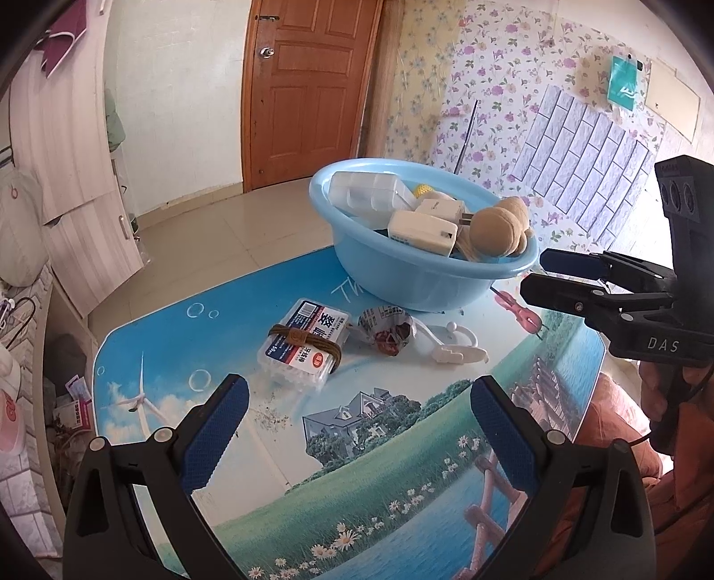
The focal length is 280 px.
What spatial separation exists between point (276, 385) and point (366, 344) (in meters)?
0.09

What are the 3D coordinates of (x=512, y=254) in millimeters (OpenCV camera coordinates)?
(137, -39, 214)

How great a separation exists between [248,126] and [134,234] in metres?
0.85

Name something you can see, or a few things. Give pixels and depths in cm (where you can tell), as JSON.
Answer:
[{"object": "clear plastic box", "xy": [366, 189]}, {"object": "crumpled wrapper", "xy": [386, 333], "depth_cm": 20.9}, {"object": "table", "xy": [379, 446], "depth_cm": 17.8}, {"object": "white hook", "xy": [455, 350], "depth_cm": 22.9}, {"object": "light blue basin", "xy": [401, 285], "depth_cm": 23.9}, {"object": "cotton swab box", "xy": [303, 348], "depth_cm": 19.5}]

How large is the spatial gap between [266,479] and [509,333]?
27.6 centimetres

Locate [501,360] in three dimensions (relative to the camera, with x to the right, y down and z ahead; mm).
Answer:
(144, 62, 245)

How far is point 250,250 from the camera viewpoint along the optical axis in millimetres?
1149

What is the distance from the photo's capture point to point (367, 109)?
62.60 inches

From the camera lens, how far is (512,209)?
0.730 ft

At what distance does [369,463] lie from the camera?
16.7 centimetres

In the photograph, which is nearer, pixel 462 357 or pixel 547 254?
pixel 547 254

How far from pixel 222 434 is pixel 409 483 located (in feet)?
0.46

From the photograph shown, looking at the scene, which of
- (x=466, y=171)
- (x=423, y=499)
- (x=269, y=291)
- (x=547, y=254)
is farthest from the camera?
(x=466, y=171)

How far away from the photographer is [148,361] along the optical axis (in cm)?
19.1

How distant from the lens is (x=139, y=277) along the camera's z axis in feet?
3.07

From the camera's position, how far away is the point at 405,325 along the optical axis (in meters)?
0.21

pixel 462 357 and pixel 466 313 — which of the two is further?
pixel 466 313

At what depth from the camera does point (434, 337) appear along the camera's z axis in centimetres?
25.1
